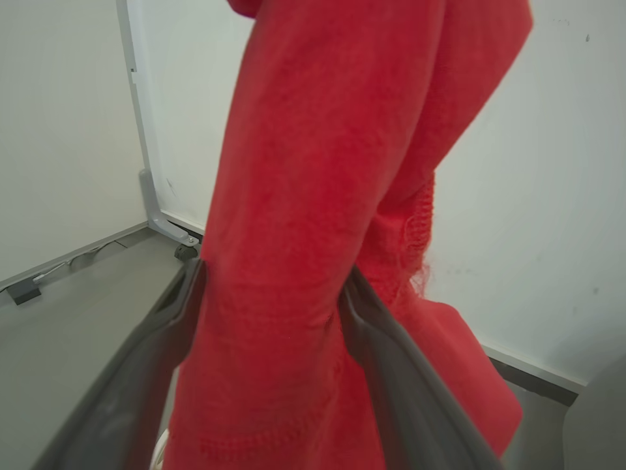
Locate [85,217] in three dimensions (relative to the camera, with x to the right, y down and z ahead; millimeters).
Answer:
(-597, -48, 771)

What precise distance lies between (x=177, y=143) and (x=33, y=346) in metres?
0.604

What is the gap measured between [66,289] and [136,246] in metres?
0.241

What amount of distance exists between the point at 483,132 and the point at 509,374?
1.506ft

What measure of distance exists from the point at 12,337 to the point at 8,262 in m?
0.177

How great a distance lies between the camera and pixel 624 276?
487mm

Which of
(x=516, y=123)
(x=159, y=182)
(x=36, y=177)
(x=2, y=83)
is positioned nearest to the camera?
(x=516, y=123)

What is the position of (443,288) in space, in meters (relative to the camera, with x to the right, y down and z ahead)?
(0.257, 0.107, 0.636)

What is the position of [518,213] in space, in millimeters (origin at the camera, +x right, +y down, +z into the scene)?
(327, -34, 529)

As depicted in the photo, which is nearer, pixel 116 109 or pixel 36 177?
pixel 36 177

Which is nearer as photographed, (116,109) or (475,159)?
(475,159)

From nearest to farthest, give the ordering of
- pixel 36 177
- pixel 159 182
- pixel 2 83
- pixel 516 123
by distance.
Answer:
pixel 516 123
pixel 2 83
pixel 36 177
pixel 159 182

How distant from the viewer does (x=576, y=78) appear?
1.442ft

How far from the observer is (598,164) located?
45.9 cm

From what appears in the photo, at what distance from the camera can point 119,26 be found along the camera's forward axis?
2.352 ft

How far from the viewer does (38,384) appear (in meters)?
0.524

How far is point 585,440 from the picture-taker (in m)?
0.382

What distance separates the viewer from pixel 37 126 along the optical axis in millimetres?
631

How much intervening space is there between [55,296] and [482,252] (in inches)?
38.77

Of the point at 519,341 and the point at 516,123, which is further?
the point at 519,341

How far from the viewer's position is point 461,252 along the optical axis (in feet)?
1.954

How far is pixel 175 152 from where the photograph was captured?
871mm

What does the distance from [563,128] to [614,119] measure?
56 millimetres
